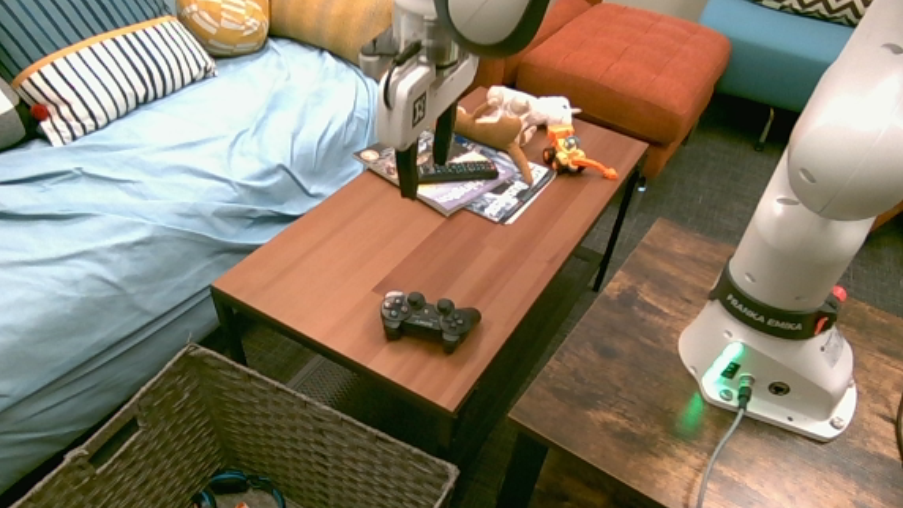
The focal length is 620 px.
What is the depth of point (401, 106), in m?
0.638
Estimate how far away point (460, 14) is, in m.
0.520
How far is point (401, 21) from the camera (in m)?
0.635
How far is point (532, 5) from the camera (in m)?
0.506
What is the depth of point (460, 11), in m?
0.518
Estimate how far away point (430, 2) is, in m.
0.611
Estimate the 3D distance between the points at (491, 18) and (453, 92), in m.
0.234
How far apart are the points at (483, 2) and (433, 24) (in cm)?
13.3
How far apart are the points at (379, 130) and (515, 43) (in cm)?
19.0
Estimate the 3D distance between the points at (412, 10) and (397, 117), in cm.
10.3
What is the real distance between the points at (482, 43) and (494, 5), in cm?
3.4
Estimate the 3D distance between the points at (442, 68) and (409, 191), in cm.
15.6
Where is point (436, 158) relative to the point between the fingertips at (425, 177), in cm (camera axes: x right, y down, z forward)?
1.4, -3.1, 2.3
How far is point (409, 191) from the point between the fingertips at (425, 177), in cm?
4.9
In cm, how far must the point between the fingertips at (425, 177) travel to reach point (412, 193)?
4.9
